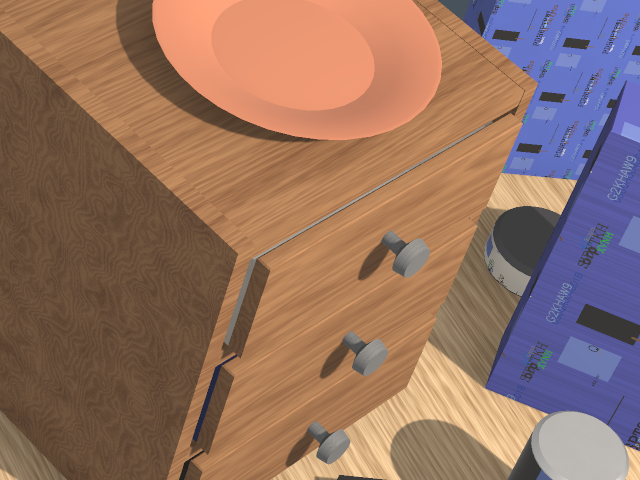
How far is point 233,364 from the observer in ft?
4.10

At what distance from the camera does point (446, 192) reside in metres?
1.30

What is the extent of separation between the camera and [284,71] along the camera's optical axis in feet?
4.14

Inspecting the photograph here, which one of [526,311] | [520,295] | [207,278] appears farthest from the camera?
[520,295]

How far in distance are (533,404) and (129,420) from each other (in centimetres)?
38.9

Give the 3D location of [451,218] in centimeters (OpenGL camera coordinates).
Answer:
(9.0, 1.5, -134.1)

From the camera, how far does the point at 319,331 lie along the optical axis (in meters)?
1.30

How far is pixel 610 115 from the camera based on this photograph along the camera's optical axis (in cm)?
141.2

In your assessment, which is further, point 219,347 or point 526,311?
point 526,311

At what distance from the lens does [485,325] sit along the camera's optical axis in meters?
1.61

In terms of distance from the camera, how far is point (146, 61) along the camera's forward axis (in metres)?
1.24

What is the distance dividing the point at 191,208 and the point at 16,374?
294 mm

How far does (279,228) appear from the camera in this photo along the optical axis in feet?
3.84

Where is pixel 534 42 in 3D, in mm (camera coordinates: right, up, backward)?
(179, 165, -1629)

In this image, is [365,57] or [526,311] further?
[526,311]

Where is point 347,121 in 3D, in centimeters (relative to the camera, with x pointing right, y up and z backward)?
(1.7, 7.5, -123.3)

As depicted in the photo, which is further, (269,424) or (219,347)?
(269,424)

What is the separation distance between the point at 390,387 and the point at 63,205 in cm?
34.8

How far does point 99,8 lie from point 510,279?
510 millimetres

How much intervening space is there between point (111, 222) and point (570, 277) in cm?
39.5

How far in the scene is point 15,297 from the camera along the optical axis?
1352mm

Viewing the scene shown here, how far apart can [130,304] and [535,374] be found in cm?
41.3

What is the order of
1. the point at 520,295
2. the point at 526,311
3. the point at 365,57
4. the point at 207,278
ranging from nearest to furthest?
the point at 207,278 → the point at 365,57 → the point at 526,311 → the point at 520,295
